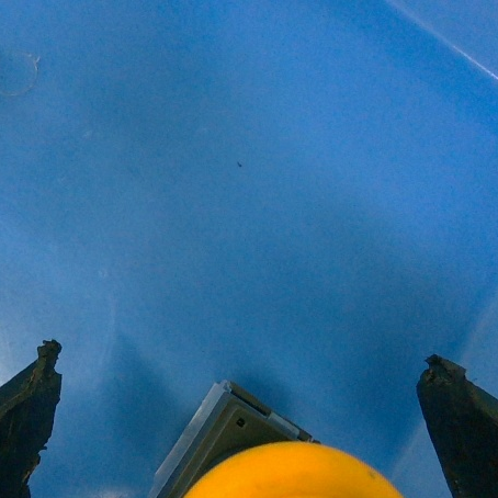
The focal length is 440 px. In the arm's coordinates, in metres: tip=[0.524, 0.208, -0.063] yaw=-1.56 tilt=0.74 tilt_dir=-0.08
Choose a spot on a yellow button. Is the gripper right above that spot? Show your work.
Yellow button: pixel (293, 485)
Spot straight below the gripper: (223, 370)
Gap right in the picture ≈ 0.003 m
Gap up in the picture ≈ -0.016 m
Picture right, in the arm's axes = (cos(yaw), sin(yaw)) = (cos(-1.56), sin(-1.56)) = (0.011, -1.000)
Picture up, in the arm's axes = (-sin(yaw), cos(yaw)) = (1.000, 0.011)
Move = gap right × picture right + gap up × picture up = 0.003 × (0.011, -1.000) + (-0.016) × (1.000, 0.011) = (-0.016, -0.003) m
Target = tip + move = (0.524, 0.208) + (-0.016, -0.003) = (0.508, 0.205) m
Distance to move = √((-0.016)² + (-0.003)²) = 0.016 m
Lined up (within 0.02 m)? 0.016 < 0.02, so yes
